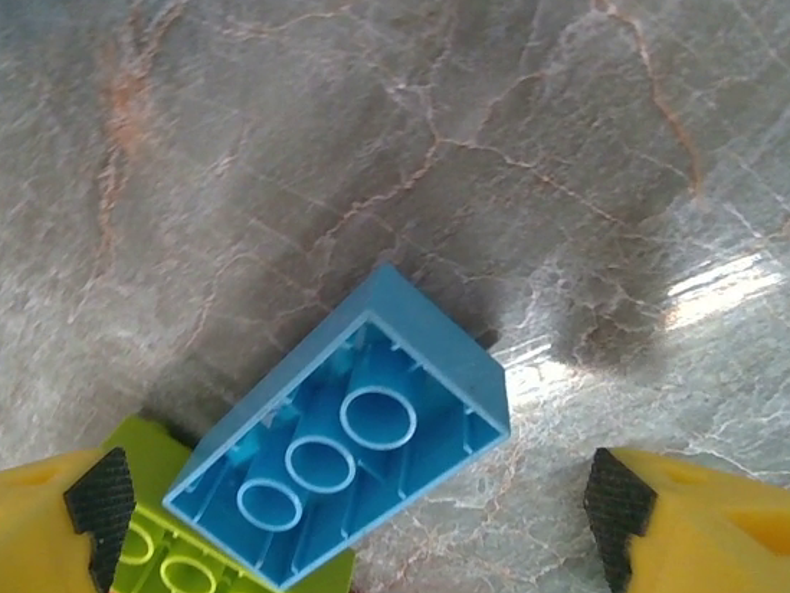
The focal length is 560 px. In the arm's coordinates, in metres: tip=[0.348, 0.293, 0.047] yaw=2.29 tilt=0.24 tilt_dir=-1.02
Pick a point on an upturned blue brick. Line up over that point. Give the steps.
Upturned blue brick: at (350, 446)
Going straight down, the gripper lands at: (365, 449)
Error right in the image ≈ -0.002 m
Error up in the image ≈ -0.001 m
Image right, in the arm's axes = (cos(yaw), sin(yaw)) = (cos(2.29), sin(2.29)) = (-0.659, 0.752)
Image up, in the arm's axes = (-sin(yaw), cos(yaw)) = (-0.752, -0.659)
Move = error right * image right + error up * image up = -0.002 * (-0.659, 0.752) + (-0.001) * (-0.752, -0.659) = (0.002, -0.001) m
Target = tip + move = (0.348, 0.293) + (0.002, -0.001) = (0.350, 0.292) m
Distance to move = sqrt(0.002^2 + (-0.001)^2) = 0.002 m
Lined up already (within 0.02 m)? 0.002 < 0.02, so yes
